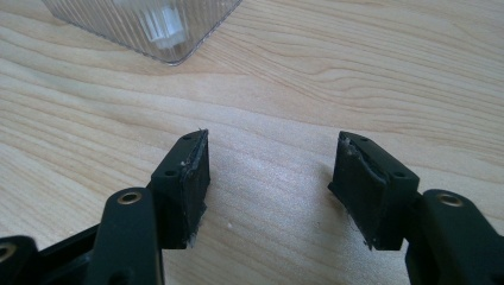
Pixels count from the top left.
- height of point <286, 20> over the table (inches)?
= 0.0
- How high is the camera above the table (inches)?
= 4.0
